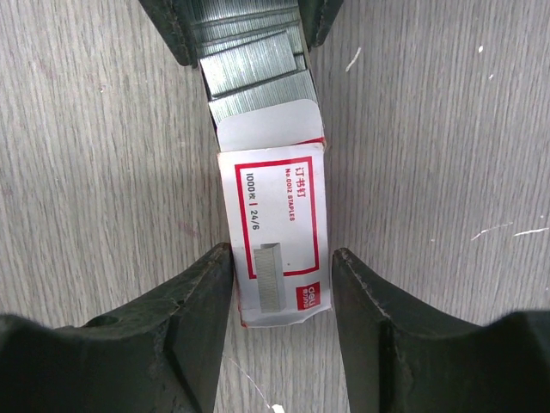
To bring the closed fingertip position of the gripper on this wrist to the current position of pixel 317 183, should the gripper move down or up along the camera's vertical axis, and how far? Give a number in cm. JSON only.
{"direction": "up", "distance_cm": 2.8}

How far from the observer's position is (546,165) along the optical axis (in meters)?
0.157

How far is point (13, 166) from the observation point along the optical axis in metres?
0.134

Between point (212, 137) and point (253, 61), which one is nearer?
point (253, 61)

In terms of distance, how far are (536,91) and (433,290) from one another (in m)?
0.094

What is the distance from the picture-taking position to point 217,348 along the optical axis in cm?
11.9

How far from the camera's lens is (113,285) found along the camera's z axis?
0.492 feet

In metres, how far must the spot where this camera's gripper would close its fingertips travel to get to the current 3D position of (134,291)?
0.061

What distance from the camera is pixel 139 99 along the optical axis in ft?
0.434

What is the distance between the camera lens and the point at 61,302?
15.0cm

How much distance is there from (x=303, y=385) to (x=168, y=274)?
3.31 inches

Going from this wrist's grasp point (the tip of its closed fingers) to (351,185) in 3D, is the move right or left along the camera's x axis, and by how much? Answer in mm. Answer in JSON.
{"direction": "right", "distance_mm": 29}

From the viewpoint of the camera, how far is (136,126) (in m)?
0.135

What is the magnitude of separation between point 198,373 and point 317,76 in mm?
106

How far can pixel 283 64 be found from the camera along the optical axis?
0.380 feet

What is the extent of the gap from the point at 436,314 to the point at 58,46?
13.9 centimetres

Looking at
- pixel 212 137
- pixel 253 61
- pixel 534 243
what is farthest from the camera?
pixel 534 243

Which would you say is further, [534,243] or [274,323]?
[534,243]

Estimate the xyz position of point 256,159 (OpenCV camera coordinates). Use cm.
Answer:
(-0.6, -1.5, 12.2)

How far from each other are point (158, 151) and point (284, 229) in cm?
5.5

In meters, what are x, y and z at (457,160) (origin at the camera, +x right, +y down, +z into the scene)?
(0.076, -0.019, 0.152)

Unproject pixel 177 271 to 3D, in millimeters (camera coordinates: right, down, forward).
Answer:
(-39, 26, 152)

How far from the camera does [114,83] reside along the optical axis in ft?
0.427

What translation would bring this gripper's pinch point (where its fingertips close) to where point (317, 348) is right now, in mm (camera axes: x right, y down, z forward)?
(18, 45, 20)

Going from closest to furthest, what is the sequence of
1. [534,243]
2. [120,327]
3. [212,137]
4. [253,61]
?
[120,327] < [253,61] < [212,137] < [534,243]

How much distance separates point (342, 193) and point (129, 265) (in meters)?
0.090

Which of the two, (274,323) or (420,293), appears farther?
(420,293)
